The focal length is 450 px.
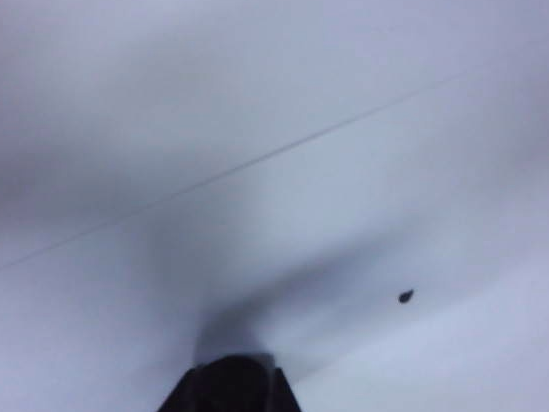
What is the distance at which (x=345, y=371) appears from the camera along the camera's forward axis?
106 mm

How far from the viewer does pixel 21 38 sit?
0.078m

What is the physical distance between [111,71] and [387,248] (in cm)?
6.4

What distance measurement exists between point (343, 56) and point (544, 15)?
0.132 ft

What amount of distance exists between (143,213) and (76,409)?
0.049 m

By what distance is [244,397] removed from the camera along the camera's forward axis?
0.290 ft

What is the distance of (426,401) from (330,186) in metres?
0.061

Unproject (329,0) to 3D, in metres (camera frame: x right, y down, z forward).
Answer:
(0.010, -0.037, 0.081)

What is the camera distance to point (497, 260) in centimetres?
10.0

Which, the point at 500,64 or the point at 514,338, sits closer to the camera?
the point at 500,64

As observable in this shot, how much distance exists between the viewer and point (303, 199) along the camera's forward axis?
9.1cm

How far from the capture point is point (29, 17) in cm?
7.7

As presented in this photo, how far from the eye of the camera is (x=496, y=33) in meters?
0.086

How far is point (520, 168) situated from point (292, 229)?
0.160 ft

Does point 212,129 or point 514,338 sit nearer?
point 212,129

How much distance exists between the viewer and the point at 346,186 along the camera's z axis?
0.091 meters

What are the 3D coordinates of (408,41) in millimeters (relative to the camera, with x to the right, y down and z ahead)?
(25, -31, 84)

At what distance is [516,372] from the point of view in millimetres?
112

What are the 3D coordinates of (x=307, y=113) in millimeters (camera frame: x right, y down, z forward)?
(6, -18, 86)

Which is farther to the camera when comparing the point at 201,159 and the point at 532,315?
the point at 532,315

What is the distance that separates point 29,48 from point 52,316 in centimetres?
5.2
